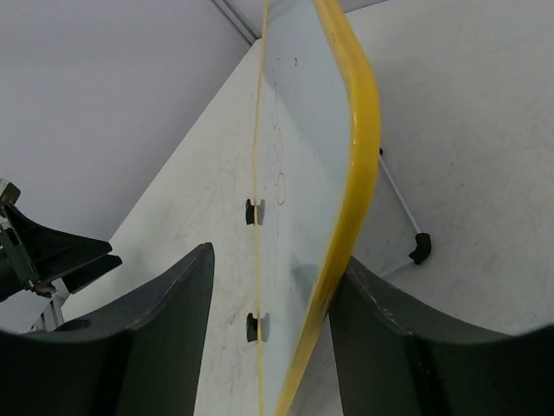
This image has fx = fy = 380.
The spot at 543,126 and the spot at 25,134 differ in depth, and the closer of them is the spot at 543,126.
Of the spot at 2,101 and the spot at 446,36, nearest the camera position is the spot at 446,36.
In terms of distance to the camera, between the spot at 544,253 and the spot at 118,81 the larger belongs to the spot at 118,81.
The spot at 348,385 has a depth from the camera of 10.3 cm.
